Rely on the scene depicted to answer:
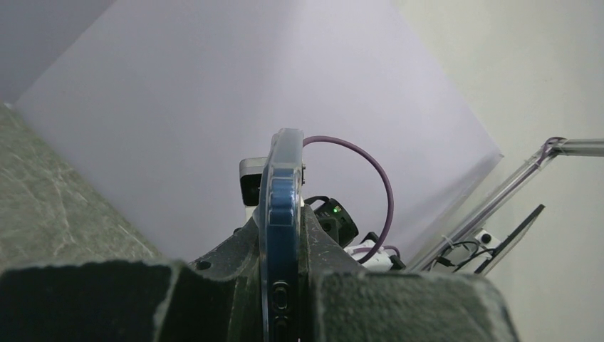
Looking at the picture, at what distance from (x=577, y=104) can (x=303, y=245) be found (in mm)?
1253

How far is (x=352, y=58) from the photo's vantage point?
80.6cm

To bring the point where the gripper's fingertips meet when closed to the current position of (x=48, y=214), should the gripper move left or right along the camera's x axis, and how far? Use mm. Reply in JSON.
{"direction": "left", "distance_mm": 462}

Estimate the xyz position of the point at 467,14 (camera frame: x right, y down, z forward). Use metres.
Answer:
(0.478, -0.455, 0.874)

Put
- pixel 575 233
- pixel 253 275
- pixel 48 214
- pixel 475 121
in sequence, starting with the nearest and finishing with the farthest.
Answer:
1. pixel 253 275
2. pixel 48 214
3. pixel 475 121
4. pixel 575 233

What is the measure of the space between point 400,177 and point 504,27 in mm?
545

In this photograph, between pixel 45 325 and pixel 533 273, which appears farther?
pixel 533 273

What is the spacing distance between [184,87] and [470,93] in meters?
0.803

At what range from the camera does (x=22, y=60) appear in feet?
2.204

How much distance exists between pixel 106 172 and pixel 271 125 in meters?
0.431

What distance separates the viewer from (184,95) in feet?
2.509

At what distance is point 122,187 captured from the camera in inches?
30.49

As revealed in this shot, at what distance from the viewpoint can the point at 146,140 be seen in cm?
76.8

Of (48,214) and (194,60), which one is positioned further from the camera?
(194,60)

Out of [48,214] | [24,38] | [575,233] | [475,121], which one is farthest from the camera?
[575,233]

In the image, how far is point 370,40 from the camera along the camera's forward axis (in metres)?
0.808

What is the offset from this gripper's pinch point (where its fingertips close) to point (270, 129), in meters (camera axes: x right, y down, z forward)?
(-0.074, -0.130, 0.645)

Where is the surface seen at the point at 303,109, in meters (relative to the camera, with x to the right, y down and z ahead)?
(0.005, -0.165, 0.801)

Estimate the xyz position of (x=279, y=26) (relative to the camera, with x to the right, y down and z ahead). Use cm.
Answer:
(-5.4, -36.8, 77.0)

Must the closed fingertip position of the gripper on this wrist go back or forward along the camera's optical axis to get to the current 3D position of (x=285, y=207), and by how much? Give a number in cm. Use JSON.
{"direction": "back", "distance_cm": 6.4}

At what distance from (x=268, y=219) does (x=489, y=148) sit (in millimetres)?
1014

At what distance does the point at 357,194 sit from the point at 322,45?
1.318 ft

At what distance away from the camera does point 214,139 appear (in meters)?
0.782

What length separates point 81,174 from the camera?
2.409 feet

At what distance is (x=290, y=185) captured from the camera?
0.089 m

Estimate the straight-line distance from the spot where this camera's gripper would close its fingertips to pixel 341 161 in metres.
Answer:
0.689

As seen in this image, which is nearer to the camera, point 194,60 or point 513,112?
point 194,60
